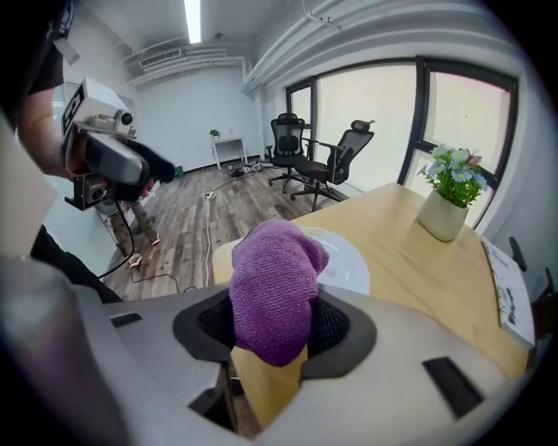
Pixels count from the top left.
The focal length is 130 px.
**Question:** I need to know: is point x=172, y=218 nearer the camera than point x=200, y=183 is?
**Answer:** Yep

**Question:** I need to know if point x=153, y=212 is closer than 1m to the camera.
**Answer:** Nope

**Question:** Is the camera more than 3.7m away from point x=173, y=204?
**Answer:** Nope

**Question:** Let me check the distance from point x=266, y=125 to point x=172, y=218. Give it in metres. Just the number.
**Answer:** 3.12

